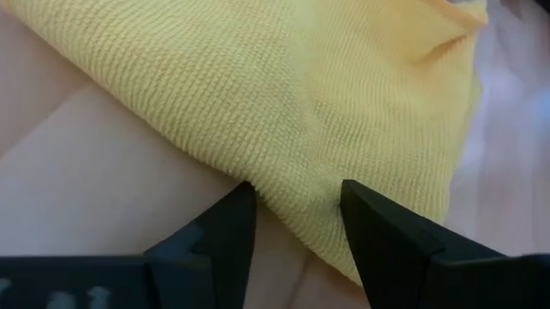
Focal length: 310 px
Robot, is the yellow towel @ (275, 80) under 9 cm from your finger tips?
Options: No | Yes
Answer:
Yes
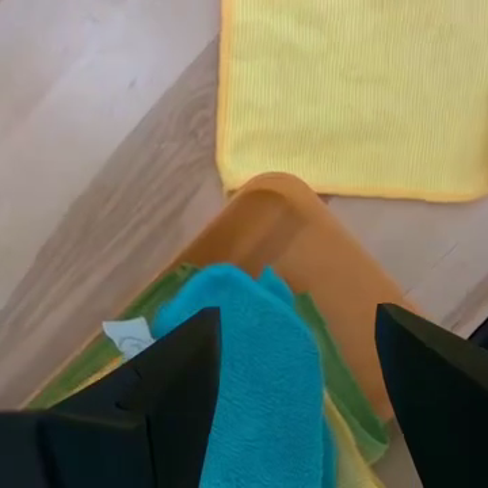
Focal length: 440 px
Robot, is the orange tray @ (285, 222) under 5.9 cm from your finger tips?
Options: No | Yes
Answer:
No
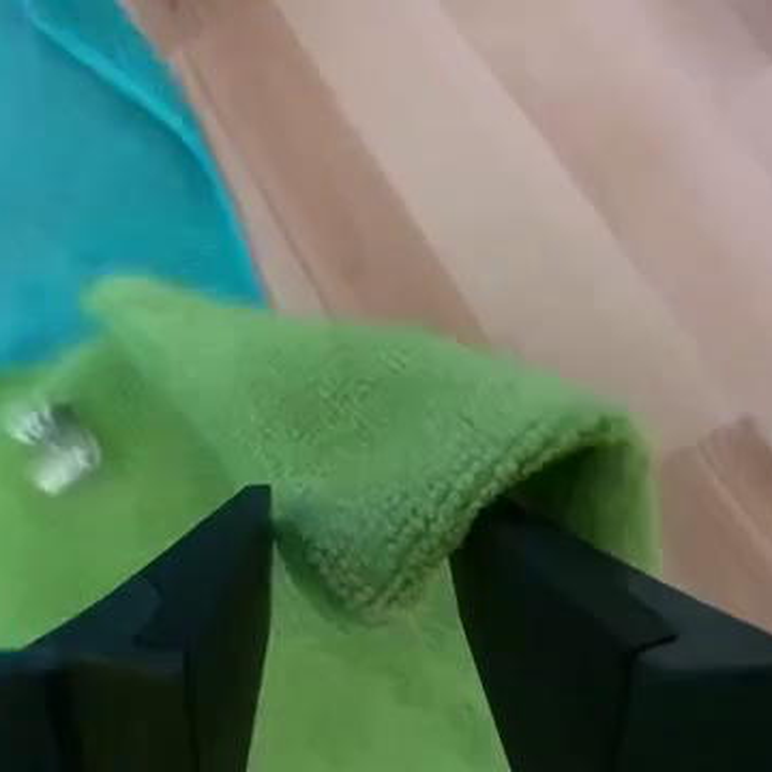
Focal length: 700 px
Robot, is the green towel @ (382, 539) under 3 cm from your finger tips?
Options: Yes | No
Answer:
Yes
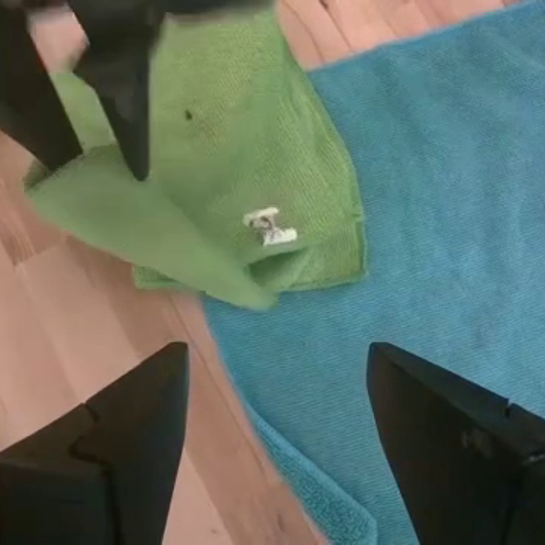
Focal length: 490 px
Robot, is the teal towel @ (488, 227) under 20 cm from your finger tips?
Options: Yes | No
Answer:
No
